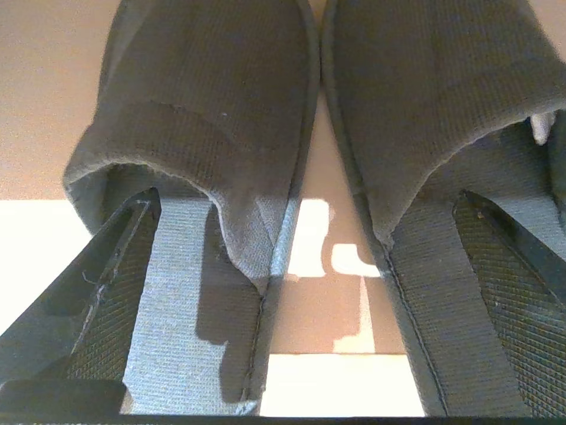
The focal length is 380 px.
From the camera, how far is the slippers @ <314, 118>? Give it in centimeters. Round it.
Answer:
About 18 cm
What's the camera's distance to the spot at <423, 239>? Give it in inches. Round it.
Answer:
About 6 in
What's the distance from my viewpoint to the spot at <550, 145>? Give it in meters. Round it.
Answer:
About 0.16 m
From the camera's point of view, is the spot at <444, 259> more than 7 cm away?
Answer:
Yes
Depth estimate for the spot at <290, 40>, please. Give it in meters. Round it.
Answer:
About 0.17 m
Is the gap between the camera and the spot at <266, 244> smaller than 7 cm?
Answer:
No
